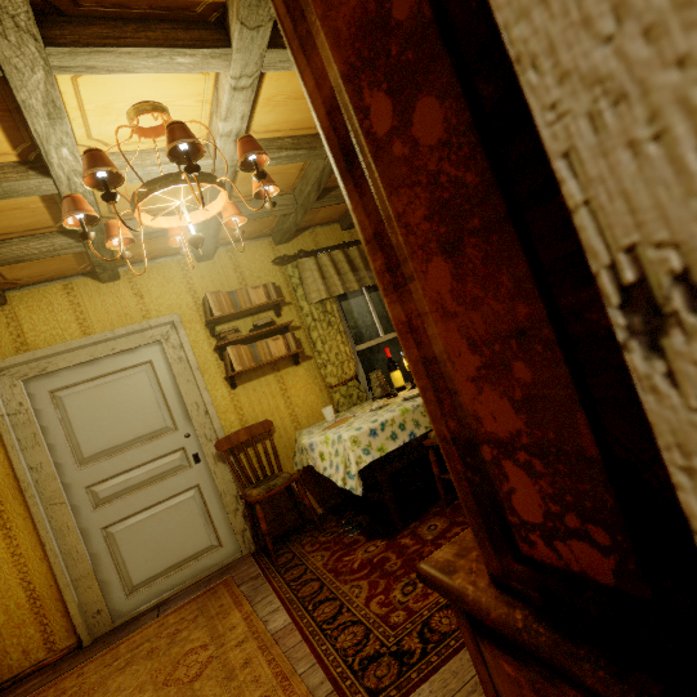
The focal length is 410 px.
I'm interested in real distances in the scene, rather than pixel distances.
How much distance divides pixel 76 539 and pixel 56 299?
2.01m

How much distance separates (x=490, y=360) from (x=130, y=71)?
2.01 metres

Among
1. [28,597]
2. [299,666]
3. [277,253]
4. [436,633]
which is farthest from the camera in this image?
[277,253]

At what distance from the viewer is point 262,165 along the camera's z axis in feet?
6.82

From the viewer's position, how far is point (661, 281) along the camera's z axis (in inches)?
9.2

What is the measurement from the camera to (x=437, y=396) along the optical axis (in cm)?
63

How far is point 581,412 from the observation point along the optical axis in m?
0.41

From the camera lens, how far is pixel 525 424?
0.49 m

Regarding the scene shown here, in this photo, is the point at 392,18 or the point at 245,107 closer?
the point at 392,18

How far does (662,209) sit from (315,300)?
13.8ft

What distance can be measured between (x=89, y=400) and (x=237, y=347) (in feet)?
4.32

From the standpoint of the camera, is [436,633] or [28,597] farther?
[28,597]

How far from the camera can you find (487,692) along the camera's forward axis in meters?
0.78

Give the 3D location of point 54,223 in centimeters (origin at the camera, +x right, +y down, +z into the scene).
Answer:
(-196, -84, 284)

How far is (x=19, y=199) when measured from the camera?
8.11 feet

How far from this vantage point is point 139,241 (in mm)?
3553

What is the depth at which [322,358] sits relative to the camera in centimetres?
434

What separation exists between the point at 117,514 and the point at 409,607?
270 centimetres

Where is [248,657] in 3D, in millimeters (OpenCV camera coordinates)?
(-561, 1733, 2319)

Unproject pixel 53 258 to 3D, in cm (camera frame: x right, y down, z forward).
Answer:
(-229, -70, 330)

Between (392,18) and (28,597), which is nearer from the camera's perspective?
(392,18)

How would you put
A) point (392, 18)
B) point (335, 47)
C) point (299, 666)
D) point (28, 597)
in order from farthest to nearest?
point (28, 597), point (299, 666), point (335, 47), point (392, 18)

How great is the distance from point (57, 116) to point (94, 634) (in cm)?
371
